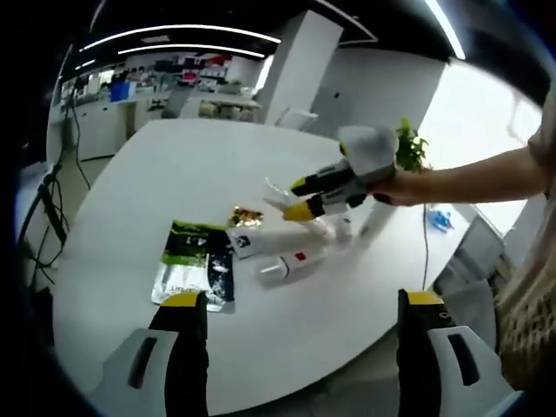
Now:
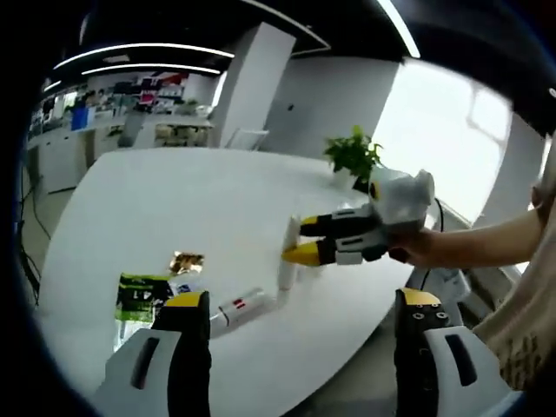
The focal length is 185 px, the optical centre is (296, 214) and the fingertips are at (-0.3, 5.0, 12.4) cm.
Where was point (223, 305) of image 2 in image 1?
[285, 256]
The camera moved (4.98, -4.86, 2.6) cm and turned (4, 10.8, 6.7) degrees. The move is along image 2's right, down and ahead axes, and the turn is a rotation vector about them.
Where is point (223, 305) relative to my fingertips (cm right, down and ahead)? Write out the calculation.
In image 1: (285, 256)
Lens distortion: too large to triangulate
Depth by eye ≈ 23.2 cm
Right of the camera ≈ -10.7 cm
Down from the camera ≈ 13.4 cm
Offset = (right, down, depth) - fingertips = (-10.7, 13.4, 23.2) - (-0.3, 5.0, 12.4) = (-10.4, 8.4, 10.8) cm
Is that point where the fingertips would close? no
